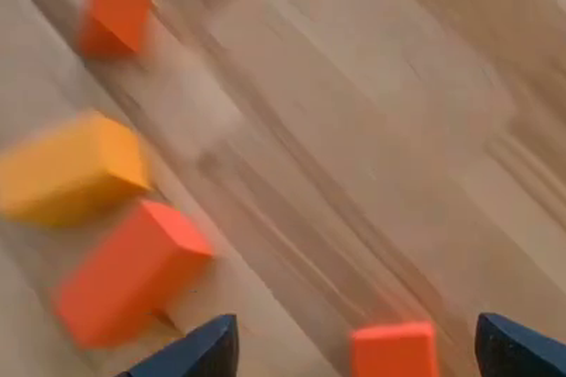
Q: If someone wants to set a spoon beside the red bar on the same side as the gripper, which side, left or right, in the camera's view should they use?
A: right
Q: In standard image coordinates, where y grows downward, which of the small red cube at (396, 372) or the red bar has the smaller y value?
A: the red bar
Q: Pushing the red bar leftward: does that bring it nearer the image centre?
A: no
